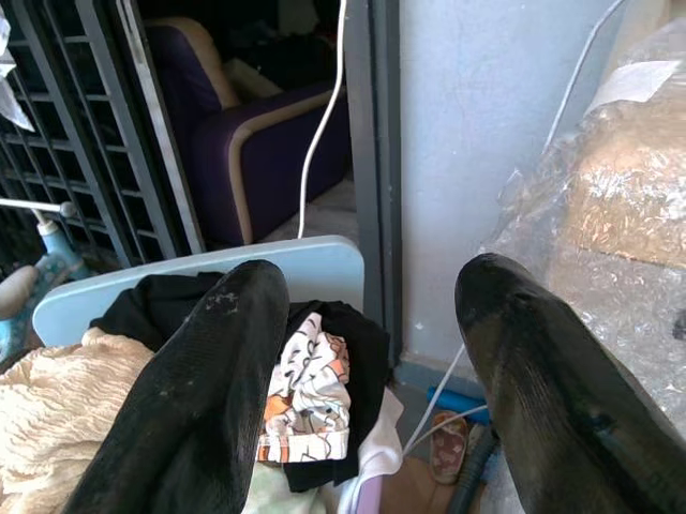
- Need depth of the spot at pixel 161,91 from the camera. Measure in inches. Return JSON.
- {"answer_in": 48.1}
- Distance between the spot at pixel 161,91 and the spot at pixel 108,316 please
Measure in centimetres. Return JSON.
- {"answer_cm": 100.7}
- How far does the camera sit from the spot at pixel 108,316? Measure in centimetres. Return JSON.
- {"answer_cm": 41.9}
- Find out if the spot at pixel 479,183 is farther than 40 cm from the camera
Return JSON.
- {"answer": true}
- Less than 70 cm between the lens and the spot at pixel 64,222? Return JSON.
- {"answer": false}
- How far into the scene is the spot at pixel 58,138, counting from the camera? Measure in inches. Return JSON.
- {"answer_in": 49.4}
